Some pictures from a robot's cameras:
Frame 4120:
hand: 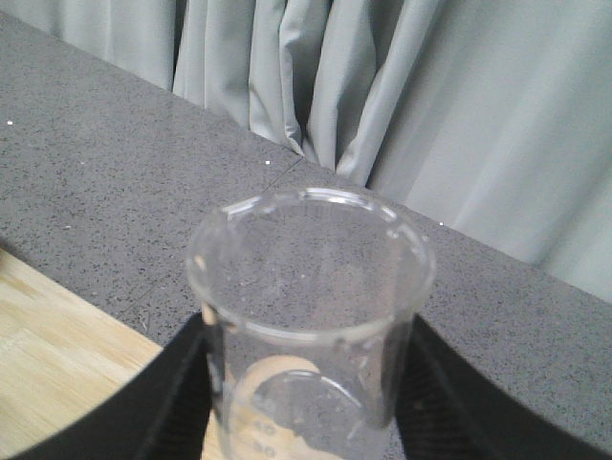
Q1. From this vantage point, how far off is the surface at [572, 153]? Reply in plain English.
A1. Seen from the camera, the surface at [572, 153] lies at a depth of 458 mm.

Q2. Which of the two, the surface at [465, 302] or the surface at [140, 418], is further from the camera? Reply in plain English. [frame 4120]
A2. Comparing the surface at [140, 418] and the surface at [465, 302], the more distant object is the surface at [465, 302].

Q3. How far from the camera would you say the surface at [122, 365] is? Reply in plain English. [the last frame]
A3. The camera is separated from the surface at [122, 365] by 287 mm.

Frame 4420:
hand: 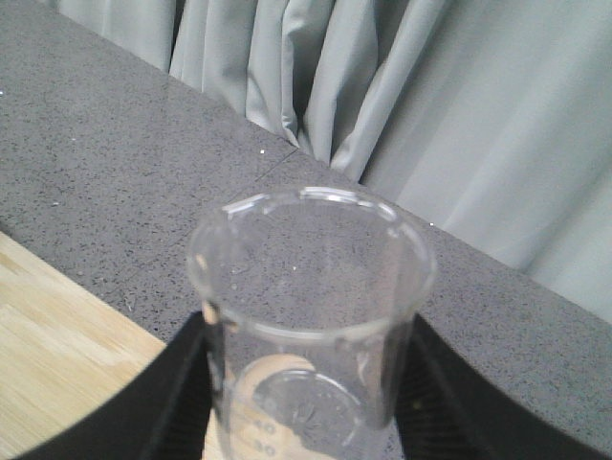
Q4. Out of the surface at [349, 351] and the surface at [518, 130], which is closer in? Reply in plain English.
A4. Of the surface at [349, 351] and the surface at [518, 130], the camera is closer to the surface at [349, 351].

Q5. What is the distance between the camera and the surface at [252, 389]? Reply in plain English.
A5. Judging by eye, the surface at [252, 389] is 101 mm from the camera.

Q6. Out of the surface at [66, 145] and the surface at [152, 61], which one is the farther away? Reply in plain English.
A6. Between the surface at [152, 61] and the surface at [66, 145], the one that lies farther from the camera is the surface at [152, 61].

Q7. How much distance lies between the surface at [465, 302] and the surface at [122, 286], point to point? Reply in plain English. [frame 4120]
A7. Taking depth into account, the surface at [465, 302] and the surface at [122, 286] are 305 mm apart.

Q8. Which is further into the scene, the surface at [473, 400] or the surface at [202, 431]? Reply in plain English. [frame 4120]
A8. Given the surface at [473, 400] and the surface at [202, 431], the farther one from the lens is the surface at [202, 431].

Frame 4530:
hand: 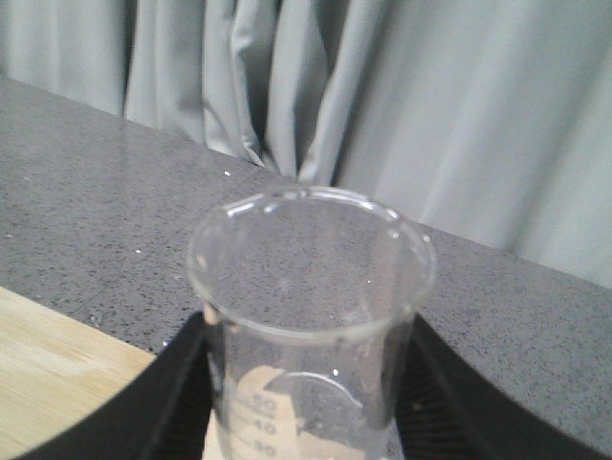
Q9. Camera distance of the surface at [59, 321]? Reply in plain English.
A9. Looking through the camera, the surface at [59, 321] is about 271 mm away.

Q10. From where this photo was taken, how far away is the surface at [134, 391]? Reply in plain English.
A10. Seen from the camera, the surface at [134, 391] lies at a depth of 79 mm.

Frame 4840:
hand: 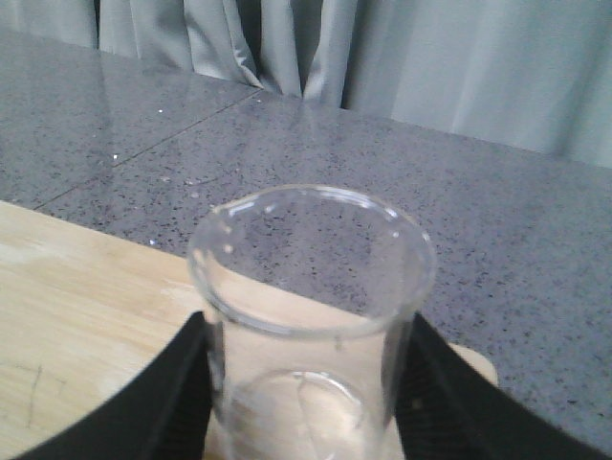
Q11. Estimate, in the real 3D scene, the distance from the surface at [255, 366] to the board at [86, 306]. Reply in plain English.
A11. Straight-line distance, the surface at [255, 366] to the board at [86, 306]: 85 mm.

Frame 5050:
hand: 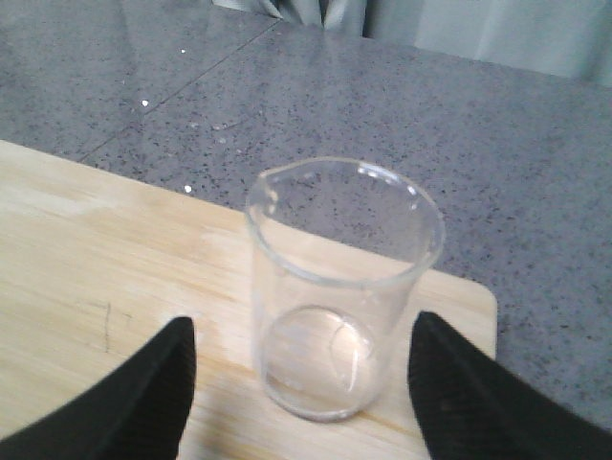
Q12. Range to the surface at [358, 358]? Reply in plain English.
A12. In this image, the depth of the surface at [358, 358] is roughly 152 mm.

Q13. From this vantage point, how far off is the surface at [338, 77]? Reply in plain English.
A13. The distance from the camera to the surface at [338, 77] is 385 mm.

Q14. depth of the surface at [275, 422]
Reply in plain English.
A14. The distance between the lens and the surface at [275, 422] is 133 mm.

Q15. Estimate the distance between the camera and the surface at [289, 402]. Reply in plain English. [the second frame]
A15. The camera's distance to the surface at [289, 402] comes out to 104 mm.

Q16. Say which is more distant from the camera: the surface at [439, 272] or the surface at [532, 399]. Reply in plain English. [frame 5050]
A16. Of the pair the surface at [439, 272] and the surface at [532, 399], the one farther out is the surface at [439, 272].

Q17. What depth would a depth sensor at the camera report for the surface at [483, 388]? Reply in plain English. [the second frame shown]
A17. In camera coordinates, the surface at [483, 388] has a depth of 80 mm.

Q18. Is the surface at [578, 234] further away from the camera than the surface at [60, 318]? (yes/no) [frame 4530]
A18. Yes.

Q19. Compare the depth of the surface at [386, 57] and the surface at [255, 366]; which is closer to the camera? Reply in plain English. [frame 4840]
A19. Checking the surface at [386, 57] against the surface at [255, 366], the one with less depth is the surface at [255, 366].

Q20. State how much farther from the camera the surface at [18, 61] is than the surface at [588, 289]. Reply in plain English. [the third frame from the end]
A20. The distance from the camera to the surface at [18, 61] exceeds that to the surface at [588, 289] by 156 mm.

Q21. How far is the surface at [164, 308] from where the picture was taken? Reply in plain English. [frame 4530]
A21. From the lens, the surface at [164, 308] is about 324 mm away.

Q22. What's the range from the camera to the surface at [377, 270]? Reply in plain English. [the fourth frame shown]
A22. The photo places the surface at [377, 270] at a depth of 111 mm.

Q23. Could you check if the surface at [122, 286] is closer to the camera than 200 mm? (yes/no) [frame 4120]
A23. No.

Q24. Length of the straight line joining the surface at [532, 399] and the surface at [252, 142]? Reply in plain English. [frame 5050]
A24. Taking depth into account, the surface at [532, 399] and the surface at [252, 142] are 239 mm apart.

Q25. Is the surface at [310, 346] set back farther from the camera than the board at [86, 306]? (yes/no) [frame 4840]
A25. No.

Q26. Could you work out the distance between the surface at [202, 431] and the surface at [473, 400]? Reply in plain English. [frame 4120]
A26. The distance of the surface at [202, 431] from the surface at [473, 400] is about 54 mm.

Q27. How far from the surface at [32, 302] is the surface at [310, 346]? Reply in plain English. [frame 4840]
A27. The distance of the surface at [310, 346] from the surface at [32, 302] is about 113 mm.

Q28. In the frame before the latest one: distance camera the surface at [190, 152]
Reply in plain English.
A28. The z-distance from the camera to the surface at [190, 152] is 324 mm.

